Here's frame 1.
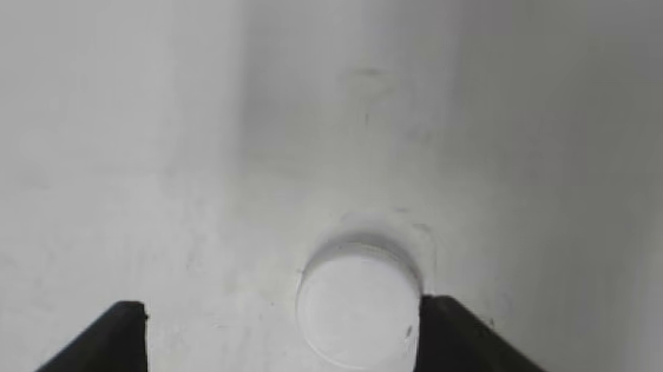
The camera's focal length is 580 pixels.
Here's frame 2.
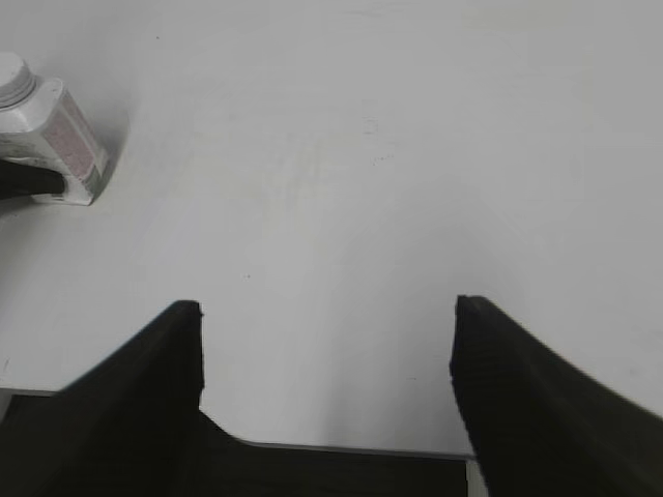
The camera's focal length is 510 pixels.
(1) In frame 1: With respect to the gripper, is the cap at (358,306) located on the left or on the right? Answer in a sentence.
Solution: Horizontally, the cap at (358,306) is offset from the gripper to the right.
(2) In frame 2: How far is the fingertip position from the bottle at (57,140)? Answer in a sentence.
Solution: The bottle at (57,140) sits 35.0 cm from the gripper's fingertips.
